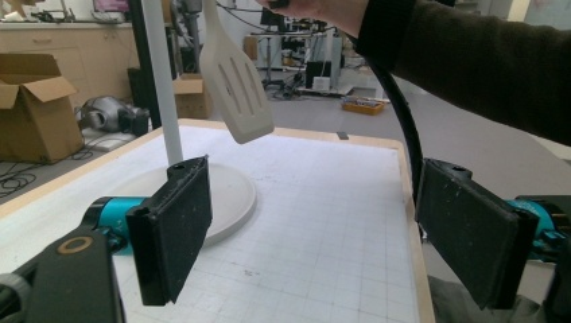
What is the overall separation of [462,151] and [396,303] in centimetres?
245.4

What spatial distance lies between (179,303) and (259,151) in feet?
1.119

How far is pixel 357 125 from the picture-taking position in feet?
8.712

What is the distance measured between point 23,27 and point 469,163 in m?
3.428

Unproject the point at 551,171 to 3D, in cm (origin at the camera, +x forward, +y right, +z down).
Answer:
(202.6, 185.7, 7.0)

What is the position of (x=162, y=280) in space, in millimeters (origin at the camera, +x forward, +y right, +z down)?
(64, -27, 26)

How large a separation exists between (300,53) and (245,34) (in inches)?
44.15

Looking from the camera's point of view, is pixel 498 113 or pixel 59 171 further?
pixel 59 171

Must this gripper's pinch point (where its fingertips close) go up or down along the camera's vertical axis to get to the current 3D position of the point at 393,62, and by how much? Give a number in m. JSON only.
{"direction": "up", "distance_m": 0.136}

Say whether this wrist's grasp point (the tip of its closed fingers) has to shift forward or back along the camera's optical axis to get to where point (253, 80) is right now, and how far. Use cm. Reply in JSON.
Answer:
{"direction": "forward", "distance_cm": 16.4}

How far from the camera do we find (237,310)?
0.852 ft

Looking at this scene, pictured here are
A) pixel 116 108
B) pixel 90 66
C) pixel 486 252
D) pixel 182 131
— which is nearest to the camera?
pixel 486 252

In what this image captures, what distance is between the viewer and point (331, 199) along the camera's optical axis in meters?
0.420

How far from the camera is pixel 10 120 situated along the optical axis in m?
1.765

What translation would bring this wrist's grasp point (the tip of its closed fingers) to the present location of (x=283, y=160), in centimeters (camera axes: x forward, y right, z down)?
(41.9, -1.4, -0.9)

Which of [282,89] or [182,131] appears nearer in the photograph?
[182,131]

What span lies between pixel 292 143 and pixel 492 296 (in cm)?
54.6

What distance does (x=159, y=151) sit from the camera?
564 mm

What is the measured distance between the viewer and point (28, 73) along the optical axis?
1915mm

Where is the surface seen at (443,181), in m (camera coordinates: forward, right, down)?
(0.086, 0.047, 0.006)

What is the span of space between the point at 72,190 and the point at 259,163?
0.953 feet

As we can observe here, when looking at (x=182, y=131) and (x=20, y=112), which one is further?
(x=20, y=112)

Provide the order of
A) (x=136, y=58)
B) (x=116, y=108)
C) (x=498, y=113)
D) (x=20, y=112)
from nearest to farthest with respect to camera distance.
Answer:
(x=498, y=113) → (x=20, y=112) → (x=116, y=108) → (x=136, y=58)

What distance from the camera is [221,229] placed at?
340mm

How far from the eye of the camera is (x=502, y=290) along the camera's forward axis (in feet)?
0.213

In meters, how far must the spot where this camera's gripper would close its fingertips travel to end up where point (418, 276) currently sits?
0.245

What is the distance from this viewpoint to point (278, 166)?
51.4 cm
